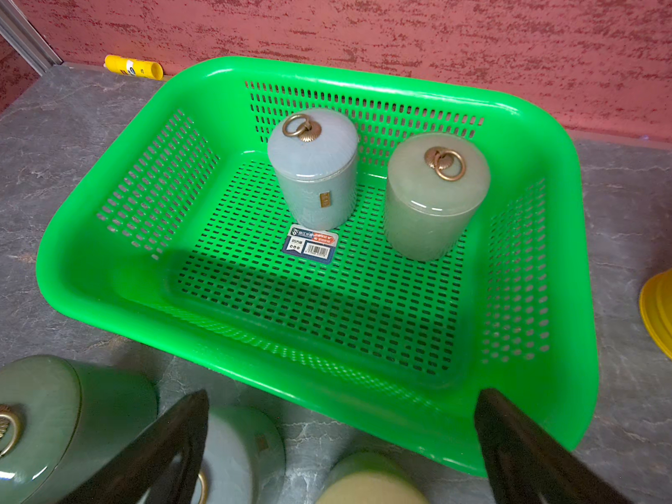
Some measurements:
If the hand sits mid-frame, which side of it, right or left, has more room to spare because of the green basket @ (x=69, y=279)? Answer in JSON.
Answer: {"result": "right"}
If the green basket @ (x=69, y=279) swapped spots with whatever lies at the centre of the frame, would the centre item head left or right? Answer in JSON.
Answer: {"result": "left"}
